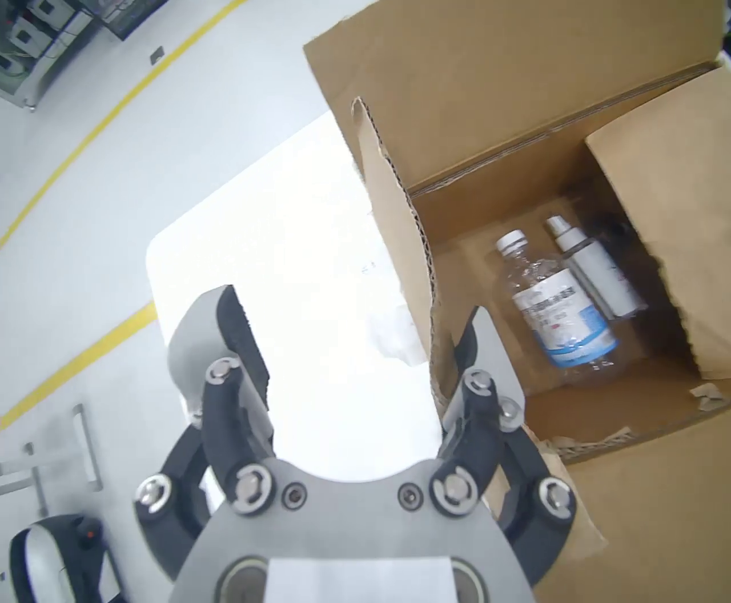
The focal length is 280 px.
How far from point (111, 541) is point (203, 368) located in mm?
2092

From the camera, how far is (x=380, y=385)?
38.1 centimetres

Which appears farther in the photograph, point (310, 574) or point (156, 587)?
point (156, 587)

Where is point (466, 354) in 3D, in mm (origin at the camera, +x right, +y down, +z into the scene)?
(44, 20, 107)

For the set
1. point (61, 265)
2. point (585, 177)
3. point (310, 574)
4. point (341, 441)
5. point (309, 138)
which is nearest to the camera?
point (310, 574)

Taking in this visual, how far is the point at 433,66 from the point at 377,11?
0.047 metres

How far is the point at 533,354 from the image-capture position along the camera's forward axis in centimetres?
32.6

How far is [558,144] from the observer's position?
22.5cm

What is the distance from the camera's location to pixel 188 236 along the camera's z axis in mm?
517

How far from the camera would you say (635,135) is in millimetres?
197

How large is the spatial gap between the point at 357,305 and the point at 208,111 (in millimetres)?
1630

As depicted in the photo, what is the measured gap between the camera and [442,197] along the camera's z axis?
0.805ft

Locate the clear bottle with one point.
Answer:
(557, 308)

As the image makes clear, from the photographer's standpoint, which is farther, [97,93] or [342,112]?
[97,93]

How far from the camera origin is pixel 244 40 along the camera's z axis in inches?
54.49

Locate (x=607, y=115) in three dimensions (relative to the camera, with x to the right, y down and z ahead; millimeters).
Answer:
(205, -154, 202)

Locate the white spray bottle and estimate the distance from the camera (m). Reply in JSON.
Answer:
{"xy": [594, 269], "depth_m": 0.289}

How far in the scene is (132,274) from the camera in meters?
1.419

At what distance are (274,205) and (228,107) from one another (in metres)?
1.333
